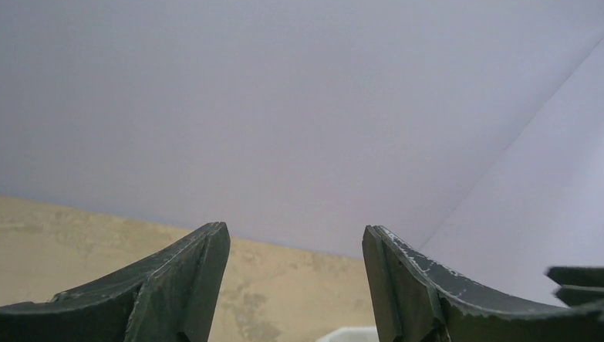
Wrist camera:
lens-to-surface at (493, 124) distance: 87.0cm.
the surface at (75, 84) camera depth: 59.8cm.
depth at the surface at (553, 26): 73.8cm.
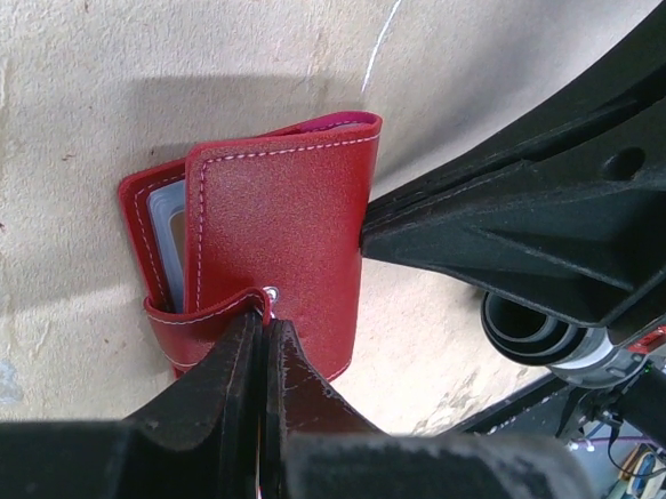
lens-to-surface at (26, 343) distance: 13.8cm.
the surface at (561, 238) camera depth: 15.0cm.
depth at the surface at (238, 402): 8.3cm.
